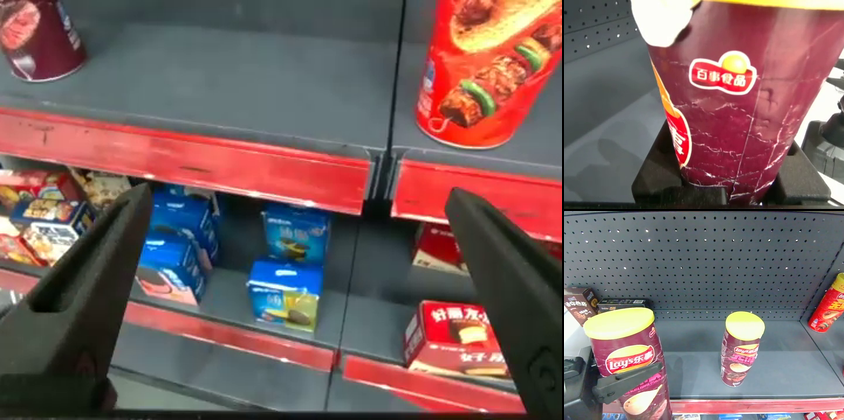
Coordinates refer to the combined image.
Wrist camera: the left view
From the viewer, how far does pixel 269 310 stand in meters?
0.57

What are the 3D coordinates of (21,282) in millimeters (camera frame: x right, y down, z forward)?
(-471, 133, 683)

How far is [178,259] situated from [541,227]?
0.44 metres

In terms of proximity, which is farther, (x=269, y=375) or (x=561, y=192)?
(x=269, y=375)

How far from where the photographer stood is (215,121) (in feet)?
0.94

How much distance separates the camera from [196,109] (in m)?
0.30

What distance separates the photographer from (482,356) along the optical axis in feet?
1.59

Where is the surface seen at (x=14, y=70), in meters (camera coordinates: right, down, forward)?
(-0.234, -0.123, 0.329)

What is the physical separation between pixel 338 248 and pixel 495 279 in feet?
1.97

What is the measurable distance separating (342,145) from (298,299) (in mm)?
312

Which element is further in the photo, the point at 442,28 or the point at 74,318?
the point at 442,28

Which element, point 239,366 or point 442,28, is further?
point 239,366

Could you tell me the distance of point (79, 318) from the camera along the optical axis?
2.94 inches

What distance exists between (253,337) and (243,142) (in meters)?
0.42

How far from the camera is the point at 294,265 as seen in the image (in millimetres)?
532

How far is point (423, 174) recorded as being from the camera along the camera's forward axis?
0.26 metres

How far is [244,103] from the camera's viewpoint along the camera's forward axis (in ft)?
0.98
